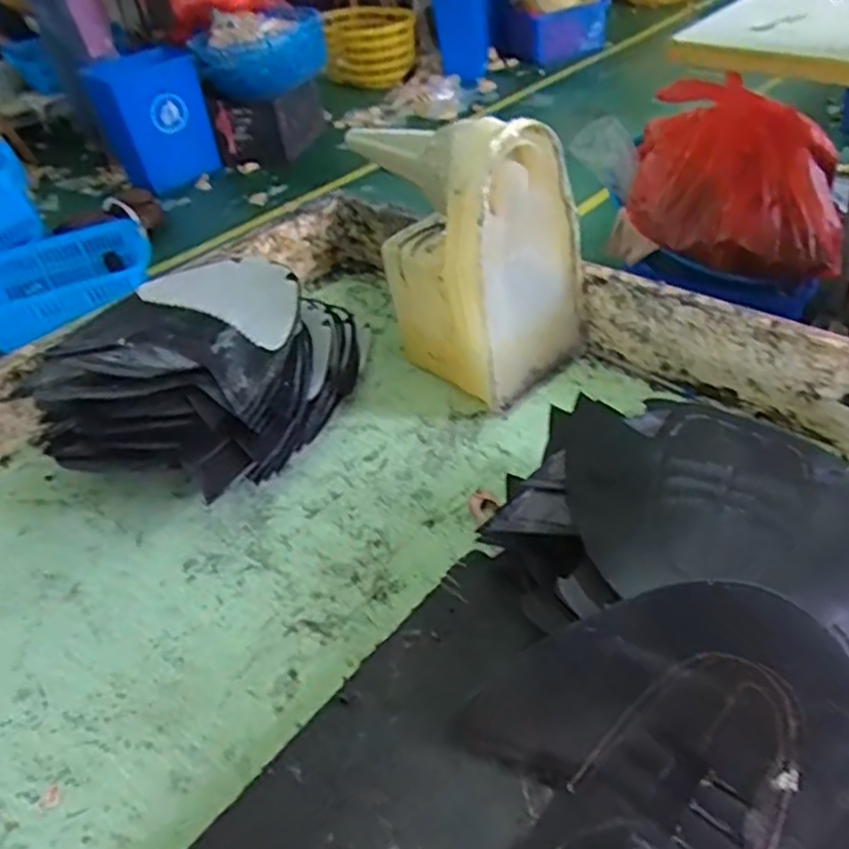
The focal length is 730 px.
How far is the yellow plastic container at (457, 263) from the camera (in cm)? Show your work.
Opposite edges: (427, 130), (505, 411)
Actual size ≈ 22.4 cm
Size in the image = sqrt((505 - 427)^2 + (411 - 130)^2) = 292 px
Depth = focal length * actual size / size in the image = 730 * 22.4 / 292 = 56.0 cm
